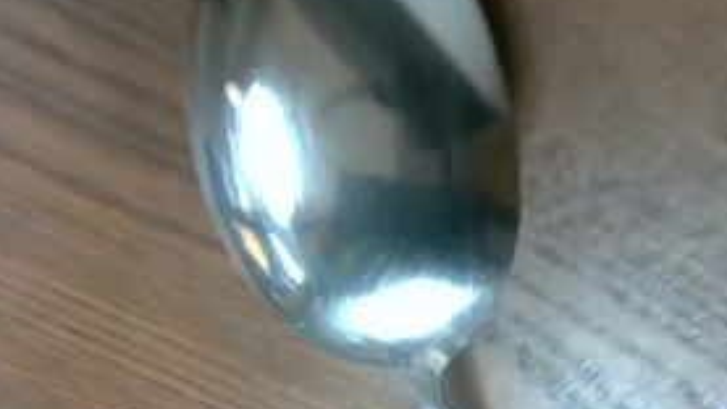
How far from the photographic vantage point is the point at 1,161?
0.447ft

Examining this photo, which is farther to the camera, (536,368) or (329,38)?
(536,368)

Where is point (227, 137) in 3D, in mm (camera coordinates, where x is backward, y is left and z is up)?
(-111, 16, 8)

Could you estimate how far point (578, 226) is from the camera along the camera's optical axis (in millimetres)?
114

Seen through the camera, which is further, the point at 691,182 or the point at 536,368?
the point at 536,368

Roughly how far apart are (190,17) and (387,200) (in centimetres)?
3.6

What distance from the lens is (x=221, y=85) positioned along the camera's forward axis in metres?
0.11

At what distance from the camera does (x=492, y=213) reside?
111mm

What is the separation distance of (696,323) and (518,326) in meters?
0.03

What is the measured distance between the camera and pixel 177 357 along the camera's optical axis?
0.477ft

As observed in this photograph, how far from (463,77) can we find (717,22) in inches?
1.24

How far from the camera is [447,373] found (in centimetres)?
13.2

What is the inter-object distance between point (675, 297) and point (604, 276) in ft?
0.04

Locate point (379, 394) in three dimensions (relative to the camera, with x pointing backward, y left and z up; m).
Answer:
(-0.138, -0.003, -0.030)

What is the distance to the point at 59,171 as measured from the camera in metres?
0.13

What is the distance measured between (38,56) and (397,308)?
0.197 feet

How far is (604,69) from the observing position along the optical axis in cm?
10.3

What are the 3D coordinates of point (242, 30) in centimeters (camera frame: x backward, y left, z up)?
(-10.7, 1.4, 2.1)

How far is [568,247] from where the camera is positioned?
0.12 m

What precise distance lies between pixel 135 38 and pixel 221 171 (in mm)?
22
